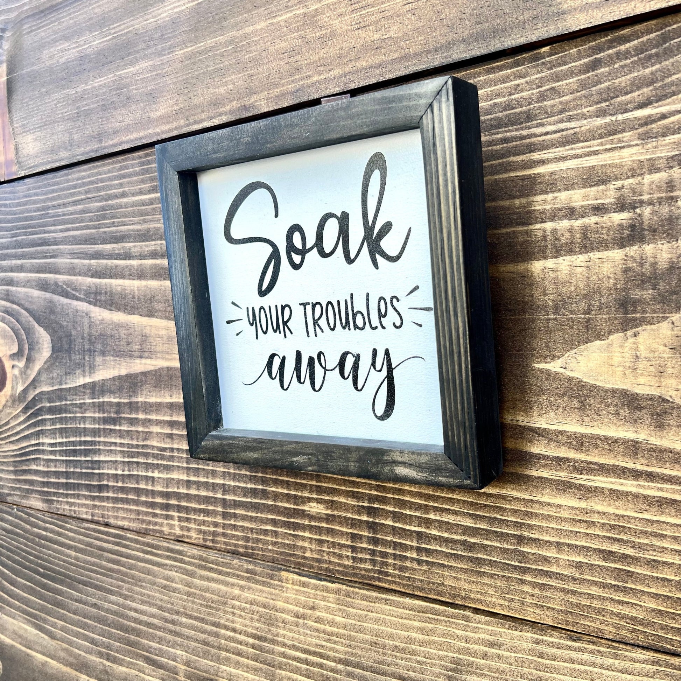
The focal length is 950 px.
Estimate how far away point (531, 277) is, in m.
0.447
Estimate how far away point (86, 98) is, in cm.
61.3
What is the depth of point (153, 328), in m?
0.590
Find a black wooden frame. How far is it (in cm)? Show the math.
Pixel: (449, 282)
Edge pixels: (329, 105), (384, 479)
Span in the image = sqrt((384 - 329)**2 + (479 - 105)**2) = 378 px
Physical span ~ 17.5 cm
Depth = focal length * physical span / span in the image = 950 * 17.5 / 378 = 44.0 cm
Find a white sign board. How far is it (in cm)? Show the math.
Pixel: (325, 293)
Edge pixels: (306, 151), (344, 437)
Span in the image = sqrt((344 - 306)**2 + (437 - 151)**2) = 289 px
Physical span ~ 14.4 cm
Depth = focal length * physical span / span in the image = 950 * 14.4 / 289 = 47.3 cm
